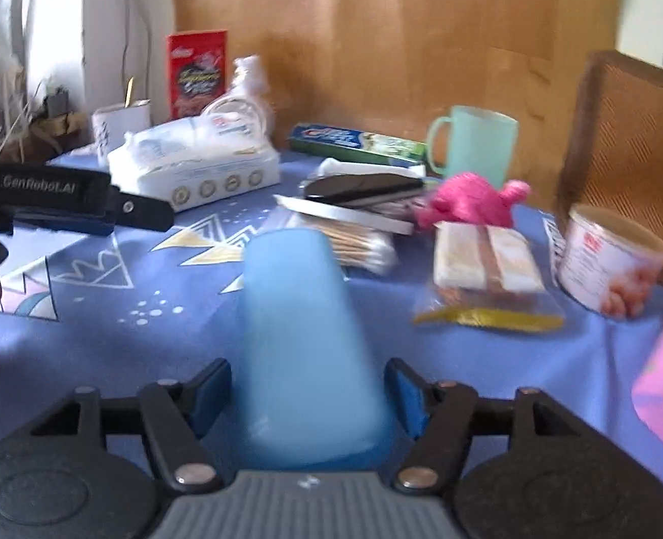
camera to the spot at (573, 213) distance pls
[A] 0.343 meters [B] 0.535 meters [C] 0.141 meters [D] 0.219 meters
[D] 0.219 meters
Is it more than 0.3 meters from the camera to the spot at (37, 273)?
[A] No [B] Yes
[A] No
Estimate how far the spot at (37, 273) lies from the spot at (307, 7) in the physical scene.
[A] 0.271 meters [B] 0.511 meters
[B] 0.511 meters
